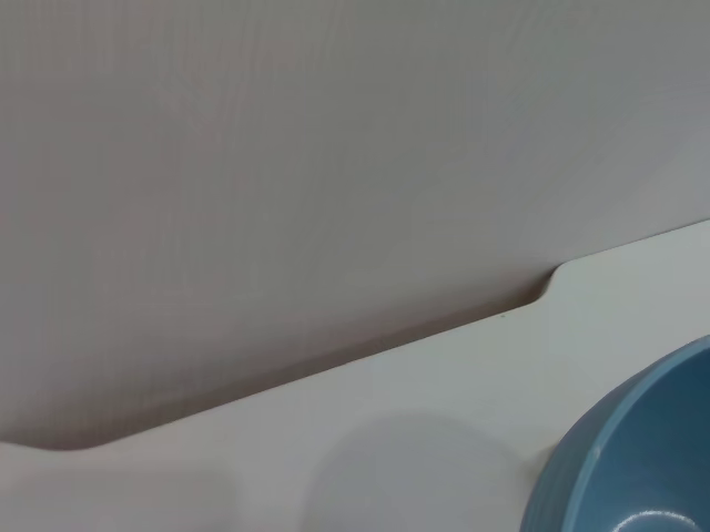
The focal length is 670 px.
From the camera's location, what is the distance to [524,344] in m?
0.443

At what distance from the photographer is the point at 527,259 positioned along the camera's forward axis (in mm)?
470

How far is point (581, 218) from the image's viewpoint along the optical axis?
46.4cm

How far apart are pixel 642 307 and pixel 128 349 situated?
36.3cm

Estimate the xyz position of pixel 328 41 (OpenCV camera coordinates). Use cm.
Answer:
(-0.7, -7.9, 23.7)

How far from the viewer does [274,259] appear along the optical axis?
325 millimetres

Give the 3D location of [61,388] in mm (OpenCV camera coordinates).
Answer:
(-135, 57, 322)

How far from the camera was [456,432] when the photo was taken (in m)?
0.382

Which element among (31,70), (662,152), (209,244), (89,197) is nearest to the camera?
(31,70)

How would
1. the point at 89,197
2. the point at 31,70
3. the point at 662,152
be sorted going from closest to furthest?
the point at 31,70, the point at 89,197, the point at 662,152

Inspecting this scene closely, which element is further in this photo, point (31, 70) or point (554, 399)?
point (554, 399)

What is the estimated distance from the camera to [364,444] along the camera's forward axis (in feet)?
1.191

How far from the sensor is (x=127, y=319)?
12.08 inches

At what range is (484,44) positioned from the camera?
0.277m

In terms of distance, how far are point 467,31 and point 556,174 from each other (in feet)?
0.506

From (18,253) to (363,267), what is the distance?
0.179 meters

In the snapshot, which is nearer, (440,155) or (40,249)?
(40,249)

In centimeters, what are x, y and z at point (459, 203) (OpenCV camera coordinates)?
(6.1, -3.6, 36.8)

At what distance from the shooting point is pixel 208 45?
21.5 centimetres

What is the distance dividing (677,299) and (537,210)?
172 millimetres

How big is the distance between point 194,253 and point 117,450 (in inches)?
4.37

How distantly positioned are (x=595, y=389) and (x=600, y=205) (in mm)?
124

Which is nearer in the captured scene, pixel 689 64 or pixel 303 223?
pixel 303 223
